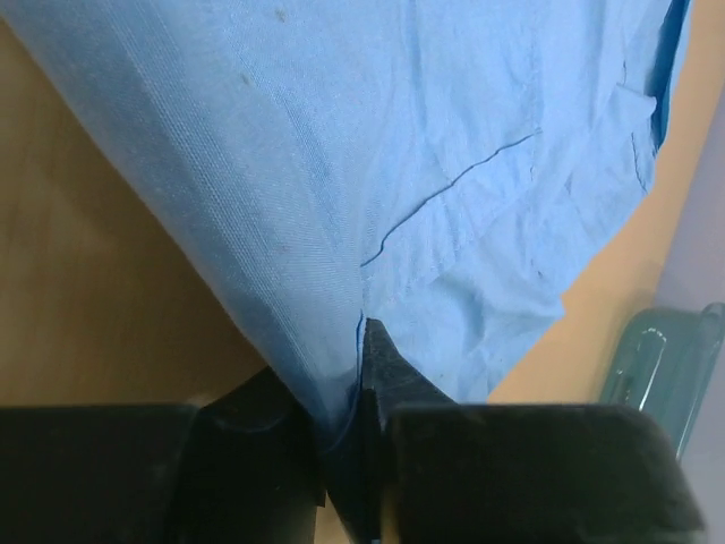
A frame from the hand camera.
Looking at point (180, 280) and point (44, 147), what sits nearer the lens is point (44, 147).
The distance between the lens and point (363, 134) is 13 cm.
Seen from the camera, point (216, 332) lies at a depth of 14 cm.
